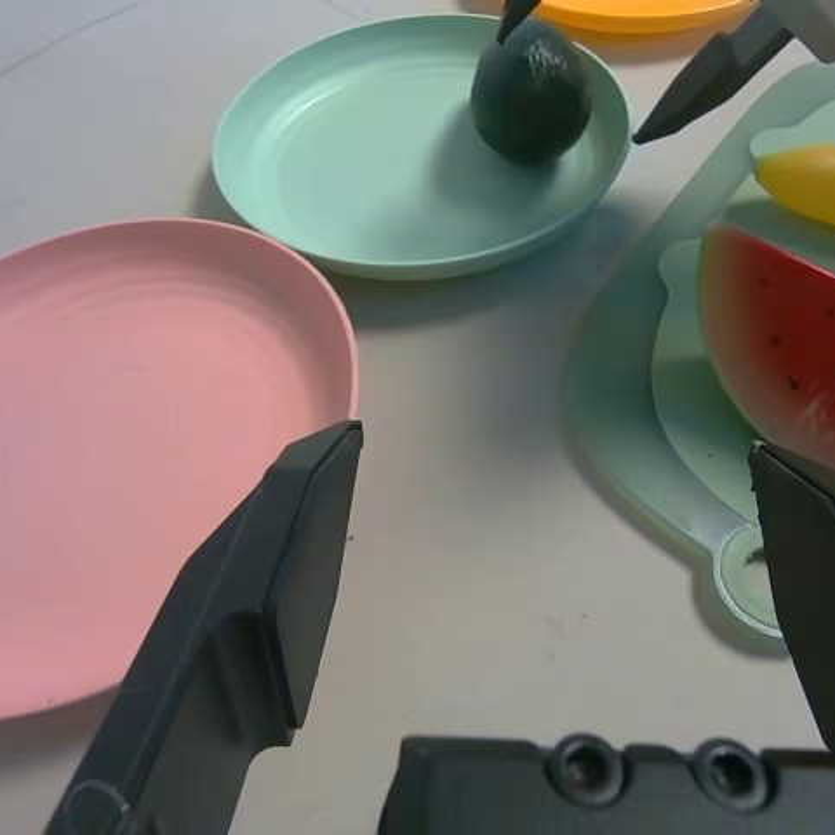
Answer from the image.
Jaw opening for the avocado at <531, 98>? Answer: around 5.9 centimetres
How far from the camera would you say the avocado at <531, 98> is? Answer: around 31.9 centimetres
